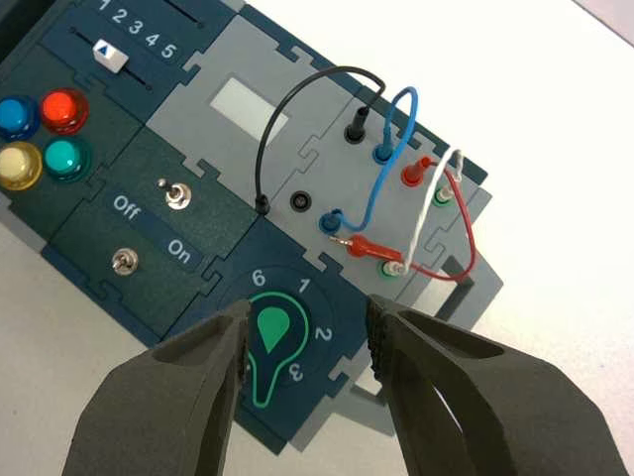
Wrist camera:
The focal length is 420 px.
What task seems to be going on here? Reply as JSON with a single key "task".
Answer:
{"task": "operating a control panel, possibly turning the dial"}
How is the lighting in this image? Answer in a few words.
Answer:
Bright, with a washed-out background
camera to the green knob at (x=274, y=337) distance pls
Answer:
It's about 24.0cm away.
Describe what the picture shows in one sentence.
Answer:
Two dark gripper fingers reach toward a grey and dark blue panel with a numbered dial, coloured buttons, switches and several coloured wires, resting on a pale surface.
